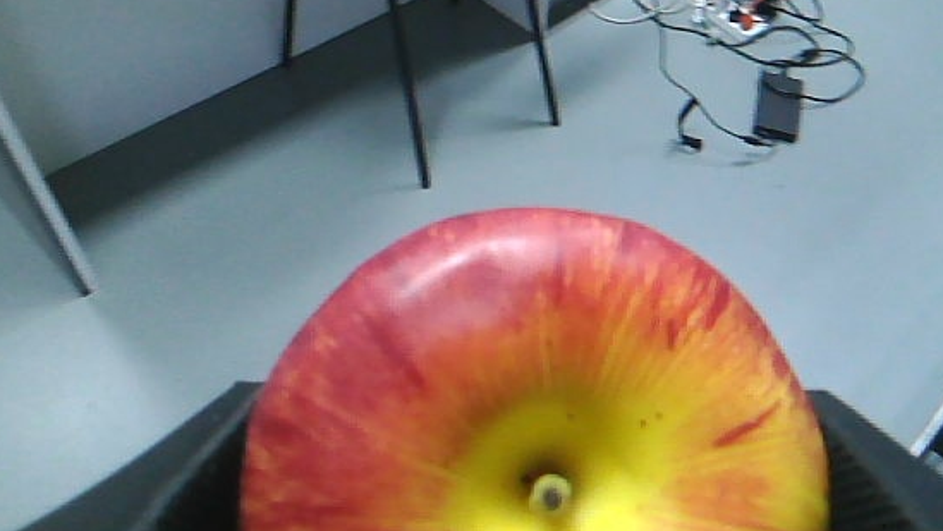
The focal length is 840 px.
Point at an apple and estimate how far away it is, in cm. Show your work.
Location: (536, 456)
Edges: (248, 441), (821, 441)
Span in pixels = 821 - 248 = 573 px
Physical span: about 6.9 cm
Depth = focal length * physical span / span in pixels = 840 * 6.9 / 573 = 10.1 cm
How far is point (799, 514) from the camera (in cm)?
9.9
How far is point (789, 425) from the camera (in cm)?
10.4
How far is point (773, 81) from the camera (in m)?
2.026
